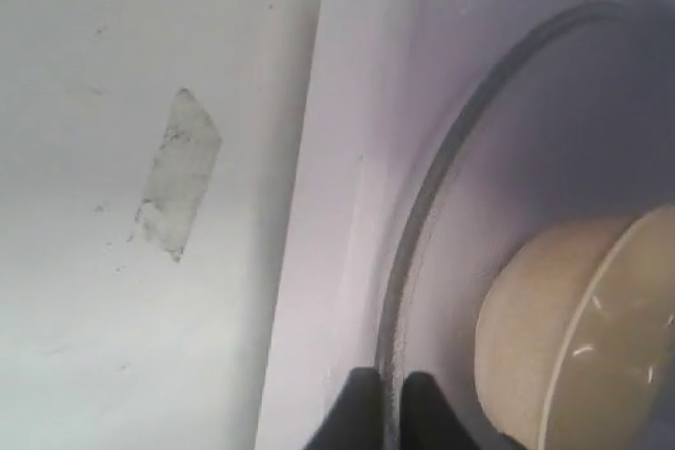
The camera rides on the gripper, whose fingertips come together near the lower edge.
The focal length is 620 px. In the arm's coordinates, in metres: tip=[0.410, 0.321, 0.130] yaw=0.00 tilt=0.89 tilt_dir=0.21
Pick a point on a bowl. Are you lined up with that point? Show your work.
Bowl: pixel (598, 345)
Going straight down, the gripper lands at: (91, 324)
Gap right in the image ~ 0.190 m
Gap up in the image ~ -0.031 m
Image right, in the arm's axes = (cos(yaw), sin(yaw)) = (cos(0.00), sin(0.00)) = (1.000, 0.000)
Image up, in the arm's axes = (-sin(yaw), cos(yaw)) = (0.000, 1.000)
Move = gap right * image right + gap up * image up = 0.190 * (1.000, 0.000) + (-0.031) * (0.000, 1.000) = (0.190, -0.031) m
Target = tip + move = (0.410, 0.321) + (0.190, -0.031) = (0.600, 0.290) m
Length of the move = sqrt(0.190**2 + (-0.031)**2) = 0.193 m
Lined up (within 0.02 m)? 0.193 >= 0.02, so no
